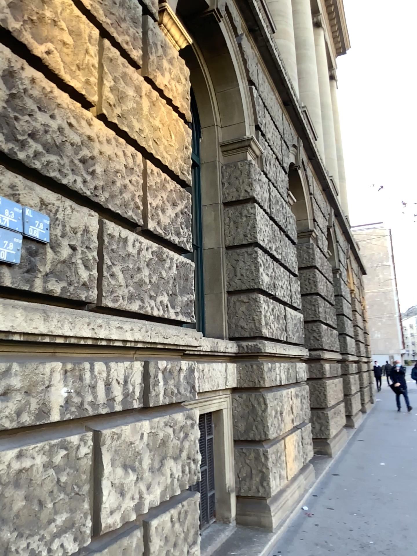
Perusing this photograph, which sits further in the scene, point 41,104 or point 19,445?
point 41,104

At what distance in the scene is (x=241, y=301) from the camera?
16.0 feet

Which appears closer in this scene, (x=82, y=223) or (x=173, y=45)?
(x=82, y=223)

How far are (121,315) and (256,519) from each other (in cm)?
311

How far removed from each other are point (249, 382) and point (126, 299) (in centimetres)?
271

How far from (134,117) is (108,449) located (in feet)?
6.02

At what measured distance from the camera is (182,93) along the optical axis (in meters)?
3.47

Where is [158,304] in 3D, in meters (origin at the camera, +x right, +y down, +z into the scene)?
(-0.29, 0.19, 2.78)

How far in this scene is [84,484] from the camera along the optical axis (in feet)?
6.42

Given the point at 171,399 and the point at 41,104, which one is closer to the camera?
the point at 41,104

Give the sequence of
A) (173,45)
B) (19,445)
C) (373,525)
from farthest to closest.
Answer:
1. (373,525)
2. (173,45)
3. (19,445)

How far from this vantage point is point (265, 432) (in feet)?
16.2

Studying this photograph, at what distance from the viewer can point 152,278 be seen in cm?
273

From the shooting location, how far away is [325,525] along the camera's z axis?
4.65 metres

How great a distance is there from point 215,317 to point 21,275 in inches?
130

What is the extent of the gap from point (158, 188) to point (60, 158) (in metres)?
0.94

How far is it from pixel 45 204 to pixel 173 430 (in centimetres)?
155

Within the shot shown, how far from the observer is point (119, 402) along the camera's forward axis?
2258 mm

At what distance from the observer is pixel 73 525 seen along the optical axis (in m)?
1.87

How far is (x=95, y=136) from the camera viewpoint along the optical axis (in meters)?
2.34

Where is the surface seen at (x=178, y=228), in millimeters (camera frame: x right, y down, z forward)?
(-204, -304, 3189)

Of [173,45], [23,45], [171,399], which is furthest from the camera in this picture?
[173,45]

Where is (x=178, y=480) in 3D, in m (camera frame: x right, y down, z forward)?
(-0.17, 1.23, 2.72)
